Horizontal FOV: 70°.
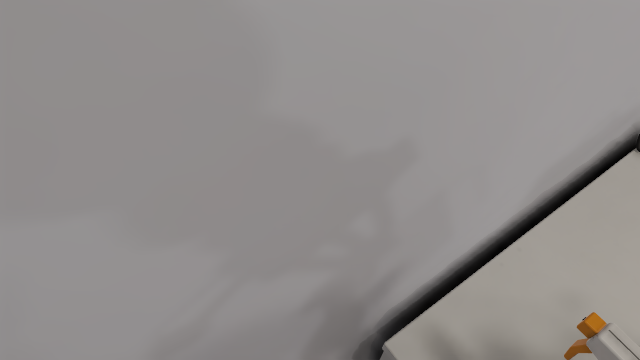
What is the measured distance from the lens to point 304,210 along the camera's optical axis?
0.27 metres

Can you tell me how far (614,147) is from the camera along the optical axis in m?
0.88

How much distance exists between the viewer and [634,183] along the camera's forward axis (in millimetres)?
778

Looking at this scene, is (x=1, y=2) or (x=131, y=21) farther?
(x=131, y=21)

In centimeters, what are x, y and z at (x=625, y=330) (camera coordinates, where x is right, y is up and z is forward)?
(41.4, -20.4, 62.3)

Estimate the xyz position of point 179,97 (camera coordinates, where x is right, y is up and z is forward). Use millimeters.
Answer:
(-48, 28, 158)

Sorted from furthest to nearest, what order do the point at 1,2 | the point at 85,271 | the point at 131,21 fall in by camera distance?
the point at 85,271 → the point at 131,21 → the point at 1,2

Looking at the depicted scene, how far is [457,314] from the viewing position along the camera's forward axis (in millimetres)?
627

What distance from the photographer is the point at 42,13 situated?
0.11 meters

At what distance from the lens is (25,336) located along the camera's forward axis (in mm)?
196

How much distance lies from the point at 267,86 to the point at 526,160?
428 mm

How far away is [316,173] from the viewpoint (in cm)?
25.2

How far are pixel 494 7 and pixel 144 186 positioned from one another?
200mm

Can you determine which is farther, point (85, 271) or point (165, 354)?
point (165, 354)

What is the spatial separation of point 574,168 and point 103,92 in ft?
2.60

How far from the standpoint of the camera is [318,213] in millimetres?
288

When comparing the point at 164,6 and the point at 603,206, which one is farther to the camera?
the point at 603,206

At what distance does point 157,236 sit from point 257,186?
52 millimetres

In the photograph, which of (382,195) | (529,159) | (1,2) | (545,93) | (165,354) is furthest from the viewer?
(529,159)

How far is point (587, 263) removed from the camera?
682mm

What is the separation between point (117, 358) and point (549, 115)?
426 mm

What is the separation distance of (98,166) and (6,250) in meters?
0.04

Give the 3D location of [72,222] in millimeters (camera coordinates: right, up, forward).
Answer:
(-90, -16, 168)
